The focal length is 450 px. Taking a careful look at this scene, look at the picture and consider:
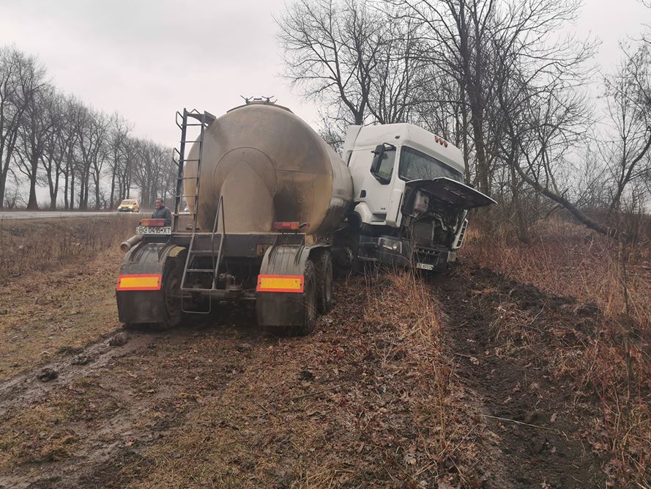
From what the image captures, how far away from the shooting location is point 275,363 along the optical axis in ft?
16.3

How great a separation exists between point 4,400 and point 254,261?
10.8 feet

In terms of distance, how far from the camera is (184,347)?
5553 mm

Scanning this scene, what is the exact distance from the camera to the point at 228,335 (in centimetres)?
606

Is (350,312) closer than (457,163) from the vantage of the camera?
Yes

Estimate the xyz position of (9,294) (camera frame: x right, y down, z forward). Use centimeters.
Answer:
(-638, 101, 897)

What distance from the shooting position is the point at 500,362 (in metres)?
4.90

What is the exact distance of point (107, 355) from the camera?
528cm

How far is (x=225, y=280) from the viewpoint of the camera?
6.24 metres

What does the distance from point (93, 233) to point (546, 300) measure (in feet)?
57.8

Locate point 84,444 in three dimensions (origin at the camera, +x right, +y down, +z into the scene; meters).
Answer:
(-1.76, 1.46, 3.25)

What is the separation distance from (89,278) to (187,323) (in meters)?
5.72

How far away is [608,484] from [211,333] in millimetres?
4774

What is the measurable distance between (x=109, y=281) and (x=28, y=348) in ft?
17.2

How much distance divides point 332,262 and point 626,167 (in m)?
8.80

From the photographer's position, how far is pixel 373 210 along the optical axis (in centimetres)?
960

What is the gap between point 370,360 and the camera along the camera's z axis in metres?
5.00

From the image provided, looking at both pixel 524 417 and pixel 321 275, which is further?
pixel 321 275

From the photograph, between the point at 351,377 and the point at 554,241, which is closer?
the point at 351,377

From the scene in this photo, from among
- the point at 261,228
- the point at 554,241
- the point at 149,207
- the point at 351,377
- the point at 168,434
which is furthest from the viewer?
the point at 149,207

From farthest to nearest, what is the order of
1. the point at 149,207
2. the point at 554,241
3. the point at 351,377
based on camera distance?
1. the point at 149,207
2. the point at 554,241
3. the point at 351,377

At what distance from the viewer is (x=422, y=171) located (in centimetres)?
1027

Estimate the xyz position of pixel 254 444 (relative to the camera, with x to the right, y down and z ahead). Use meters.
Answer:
(-0.52, 1.47, 3.27)
